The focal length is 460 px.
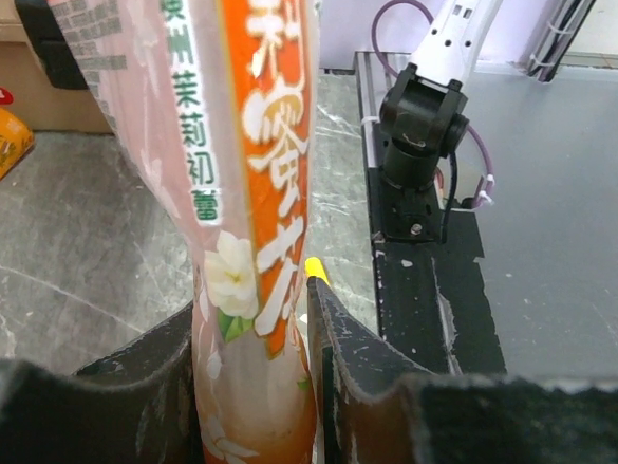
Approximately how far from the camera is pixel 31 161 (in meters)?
0.56

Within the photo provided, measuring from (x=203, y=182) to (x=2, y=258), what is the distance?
51.9cm

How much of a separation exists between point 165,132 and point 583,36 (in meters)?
0.98

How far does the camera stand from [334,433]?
3.2 centimetres

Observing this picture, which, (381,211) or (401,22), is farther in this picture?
(401,22)

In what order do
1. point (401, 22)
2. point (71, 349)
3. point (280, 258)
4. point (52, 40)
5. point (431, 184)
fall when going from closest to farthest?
point (280, 258)
point (71, 349)
point (52, 40)
point (431, 184)
point (401, 22)

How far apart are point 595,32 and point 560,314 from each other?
624 millimetres

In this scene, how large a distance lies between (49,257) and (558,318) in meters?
0.54

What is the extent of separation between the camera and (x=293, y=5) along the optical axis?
62mm

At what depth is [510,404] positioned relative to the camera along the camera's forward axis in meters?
0.03

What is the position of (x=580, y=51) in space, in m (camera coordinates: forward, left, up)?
(0.824, -0.485, 0.323)

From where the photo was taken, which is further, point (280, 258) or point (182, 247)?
point (182, 247)

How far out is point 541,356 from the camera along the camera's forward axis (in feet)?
1.47

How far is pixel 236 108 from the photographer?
61 millimetres

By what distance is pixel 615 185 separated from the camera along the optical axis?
23.72 inches

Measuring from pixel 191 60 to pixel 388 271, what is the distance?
45.4cm

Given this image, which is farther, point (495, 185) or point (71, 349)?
point (495, 185)

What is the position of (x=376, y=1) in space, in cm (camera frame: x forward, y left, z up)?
(69.2, -10.2, 35.0)

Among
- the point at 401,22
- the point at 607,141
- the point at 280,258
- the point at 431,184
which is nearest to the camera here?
the point at 280,258

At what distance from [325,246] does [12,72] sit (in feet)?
1.35

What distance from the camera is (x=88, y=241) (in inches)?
19.58

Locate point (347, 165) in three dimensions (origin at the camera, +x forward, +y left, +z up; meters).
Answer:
(0.596, -0.049, 0.086)

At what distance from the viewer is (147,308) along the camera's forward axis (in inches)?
17.82
